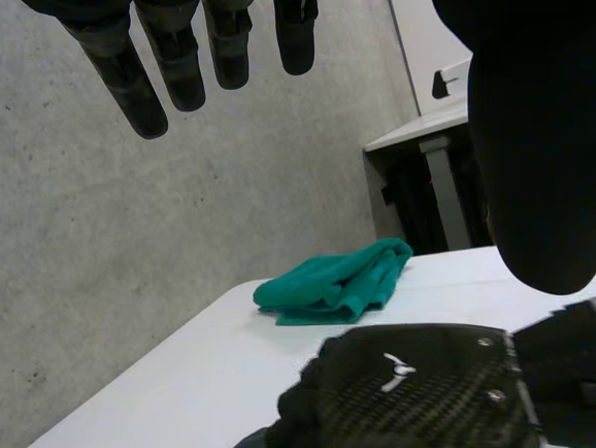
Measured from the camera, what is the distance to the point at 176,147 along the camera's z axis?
2.830 ft

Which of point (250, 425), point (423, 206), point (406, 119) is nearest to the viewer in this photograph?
point (250, 425)

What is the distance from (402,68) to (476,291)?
89.17 inches

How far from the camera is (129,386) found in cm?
61.3

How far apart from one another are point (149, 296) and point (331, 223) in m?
0.757

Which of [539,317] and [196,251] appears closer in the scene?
[539,317]

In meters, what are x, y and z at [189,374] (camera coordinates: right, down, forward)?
(-0.156, 0.216, 0.581)

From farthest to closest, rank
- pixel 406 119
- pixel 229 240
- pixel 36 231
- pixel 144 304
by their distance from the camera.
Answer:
1. pixel 406 119
2. pixel 229 240
3. pixel 144 304
4. pixel 36 231

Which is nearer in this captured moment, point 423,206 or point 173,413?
point 173,413

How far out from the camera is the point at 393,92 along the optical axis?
2237 millimetres

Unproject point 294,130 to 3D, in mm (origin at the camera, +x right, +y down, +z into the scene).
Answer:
(-11, -294, 1279)

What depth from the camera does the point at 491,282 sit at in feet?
1.749

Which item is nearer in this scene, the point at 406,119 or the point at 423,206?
the point at 423,206

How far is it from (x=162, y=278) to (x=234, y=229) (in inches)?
9.39

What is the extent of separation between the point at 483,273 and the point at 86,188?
640 millimetres

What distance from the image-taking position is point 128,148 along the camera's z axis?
0.763m

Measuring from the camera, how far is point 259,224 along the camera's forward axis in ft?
3.455

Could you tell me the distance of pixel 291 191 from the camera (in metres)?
1.202

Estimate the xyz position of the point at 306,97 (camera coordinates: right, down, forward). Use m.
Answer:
(0.031, -0.430, 1.381)

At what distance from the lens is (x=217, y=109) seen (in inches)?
38.96

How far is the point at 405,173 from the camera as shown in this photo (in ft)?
6.183

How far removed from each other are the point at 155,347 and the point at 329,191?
2.746ft

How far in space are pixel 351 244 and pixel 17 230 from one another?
1.074m
